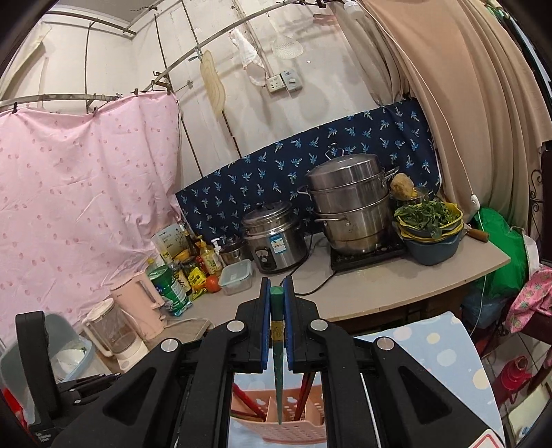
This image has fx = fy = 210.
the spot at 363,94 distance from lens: 0.90 m
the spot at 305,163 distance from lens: 0.99 m
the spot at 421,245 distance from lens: 0.53 m
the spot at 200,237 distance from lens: 1.07 m
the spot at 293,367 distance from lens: 0.06 m
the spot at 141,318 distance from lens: 0.64 m
